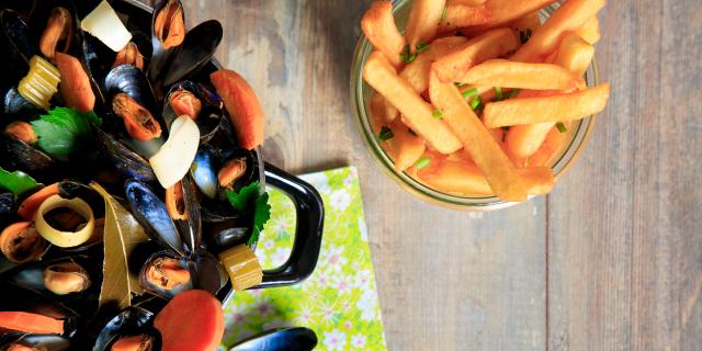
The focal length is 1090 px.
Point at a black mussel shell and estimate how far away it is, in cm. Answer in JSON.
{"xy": [153, 215], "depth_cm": 57.6}
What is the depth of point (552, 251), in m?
0.72
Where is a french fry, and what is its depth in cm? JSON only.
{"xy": [478, 182], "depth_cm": 61.3}
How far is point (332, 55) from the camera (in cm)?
70.1
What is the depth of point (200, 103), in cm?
58.9
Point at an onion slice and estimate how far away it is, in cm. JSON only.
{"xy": [177, 151], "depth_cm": 56.3}
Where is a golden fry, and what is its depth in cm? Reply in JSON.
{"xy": [477, 140], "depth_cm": 58.4}
